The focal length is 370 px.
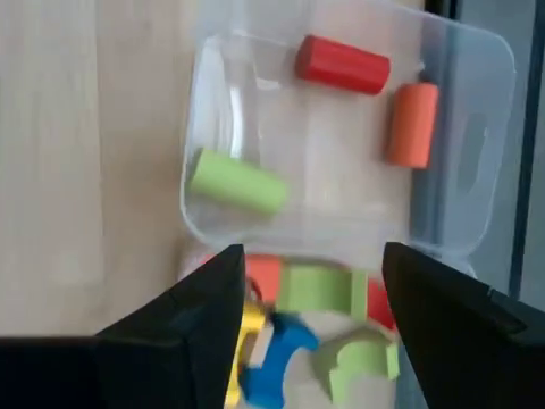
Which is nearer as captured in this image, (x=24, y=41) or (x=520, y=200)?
(x=24, y=41)

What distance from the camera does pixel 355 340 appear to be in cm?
29.6

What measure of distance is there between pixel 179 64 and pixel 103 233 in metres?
0.12

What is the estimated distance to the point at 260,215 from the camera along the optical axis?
0.893ft

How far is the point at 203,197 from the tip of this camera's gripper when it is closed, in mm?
162

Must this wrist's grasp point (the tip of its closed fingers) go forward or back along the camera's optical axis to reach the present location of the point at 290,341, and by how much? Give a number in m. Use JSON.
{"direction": "forward", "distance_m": 0.147}

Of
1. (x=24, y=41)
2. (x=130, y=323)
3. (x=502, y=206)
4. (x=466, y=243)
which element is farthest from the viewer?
(x=502, y=206)

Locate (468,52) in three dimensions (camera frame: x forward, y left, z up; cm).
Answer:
(24.7, -13.3, 10.3)

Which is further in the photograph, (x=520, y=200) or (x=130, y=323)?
(x=520, y=200)

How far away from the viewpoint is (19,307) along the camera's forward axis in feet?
0.76

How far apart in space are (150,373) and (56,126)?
0.729 ft

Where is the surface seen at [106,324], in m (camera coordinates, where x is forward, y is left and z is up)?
(0.251, 0.112, -0.081)

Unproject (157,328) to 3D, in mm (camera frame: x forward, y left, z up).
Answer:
(61, 19, -20)

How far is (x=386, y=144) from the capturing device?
0.30m

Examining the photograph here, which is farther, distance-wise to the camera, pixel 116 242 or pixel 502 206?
pixel 502 206

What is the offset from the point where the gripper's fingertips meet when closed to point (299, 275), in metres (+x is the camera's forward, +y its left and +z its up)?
(0.146, -0.006, -0.030)

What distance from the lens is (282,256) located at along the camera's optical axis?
0.895 ft

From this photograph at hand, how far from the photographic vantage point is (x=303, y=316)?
295mm

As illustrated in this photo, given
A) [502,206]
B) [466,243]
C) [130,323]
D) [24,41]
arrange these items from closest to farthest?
[130,323] → [24,41] → [466,243] → [502,206]

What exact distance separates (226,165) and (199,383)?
17.4cm

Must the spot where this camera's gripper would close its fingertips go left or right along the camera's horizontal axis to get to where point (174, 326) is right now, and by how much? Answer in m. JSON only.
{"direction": "left", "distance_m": 0.029}

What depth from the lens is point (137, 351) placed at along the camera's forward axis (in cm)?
4.4

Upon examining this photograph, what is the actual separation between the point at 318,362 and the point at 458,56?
0.830 feet

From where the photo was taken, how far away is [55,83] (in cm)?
22.1

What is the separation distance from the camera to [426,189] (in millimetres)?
296

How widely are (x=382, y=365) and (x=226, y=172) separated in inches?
7.76

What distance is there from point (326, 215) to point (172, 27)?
0.556 ft
